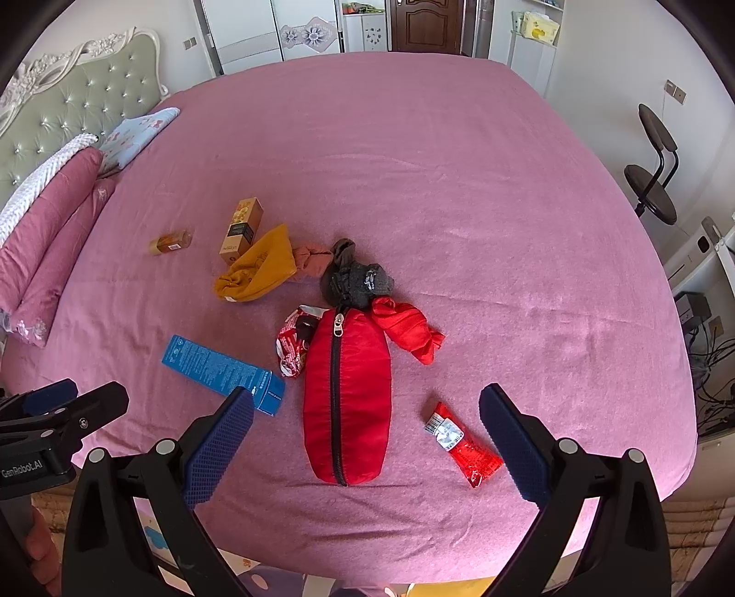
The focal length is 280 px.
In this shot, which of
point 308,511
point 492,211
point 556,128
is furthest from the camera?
point 556,128

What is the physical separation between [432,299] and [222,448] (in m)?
0.320

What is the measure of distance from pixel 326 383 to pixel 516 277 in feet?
0.980

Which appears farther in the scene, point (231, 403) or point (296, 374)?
point (296, 374)

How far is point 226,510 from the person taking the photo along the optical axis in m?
0.246

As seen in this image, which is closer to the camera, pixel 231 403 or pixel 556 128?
pixel 231 403

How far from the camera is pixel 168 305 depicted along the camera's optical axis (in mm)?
402

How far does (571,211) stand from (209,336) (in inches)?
26.55

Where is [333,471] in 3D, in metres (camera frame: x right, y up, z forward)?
(-0.031, -0.157, 0.238)

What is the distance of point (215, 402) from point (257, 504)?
14.3cm

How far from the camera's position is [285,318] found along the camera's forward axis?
14.50 inches

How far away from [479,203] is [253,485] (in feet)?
1.763

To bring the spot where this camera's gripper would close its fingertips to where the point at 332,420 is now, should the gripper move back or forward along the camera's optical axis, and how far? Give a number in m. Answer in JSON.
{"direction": "forward", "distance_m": 0.144}

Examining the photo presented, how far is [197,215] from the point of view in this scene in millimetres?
494

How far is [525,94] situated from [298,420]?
1.269 metres

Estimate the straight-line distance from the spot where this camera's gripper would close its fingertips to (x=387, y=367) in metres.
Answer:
0.190

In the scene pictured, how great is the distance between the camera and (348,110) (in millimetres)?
637

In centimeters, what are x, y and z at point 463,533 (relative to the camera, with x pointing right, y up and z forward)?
(10.7, -24.6, 22.1)

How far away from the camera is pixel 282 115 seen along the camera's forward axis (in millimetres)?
664

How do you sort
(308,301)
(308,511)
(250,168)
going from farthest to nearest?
(250,168), (308,301), (308,511)

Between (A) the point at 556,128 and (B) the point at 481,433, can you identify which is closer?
(B) the point at 481,433

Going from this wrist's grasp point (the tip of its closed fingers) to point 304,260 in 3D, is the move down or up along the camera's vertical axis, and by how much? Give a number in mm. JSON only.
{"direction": "up", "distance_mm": 97}

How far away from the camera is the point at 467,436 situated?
0.265 meters

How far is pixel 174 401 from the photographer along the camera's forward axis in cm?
32.2

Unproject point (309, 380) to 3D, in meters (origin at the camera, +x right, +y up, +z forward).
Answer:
(-0.061, -0.078, 0.296)

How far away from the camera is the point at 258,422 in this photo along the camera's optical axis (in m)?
0.304

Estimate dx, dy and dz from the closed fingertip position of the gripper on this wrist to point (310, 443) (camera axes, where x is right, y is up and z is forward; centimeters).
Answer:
(-5.7, -10.1, 13.2)
